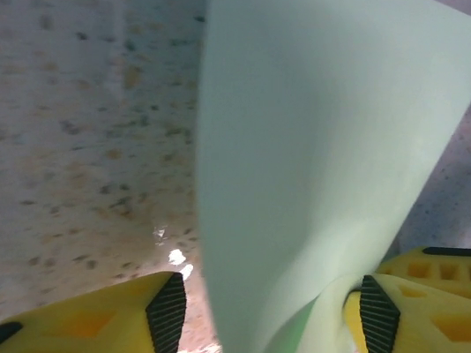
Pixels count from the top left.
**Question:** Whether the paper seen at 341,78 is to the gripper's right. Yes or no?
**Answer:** yes

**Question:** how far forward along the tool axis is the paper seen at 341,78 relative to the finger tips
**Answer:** The forward offset of the paper seen at 341,78 from the gripper's fingertips along the gripper's pointing direction is 5.6 centimeters.

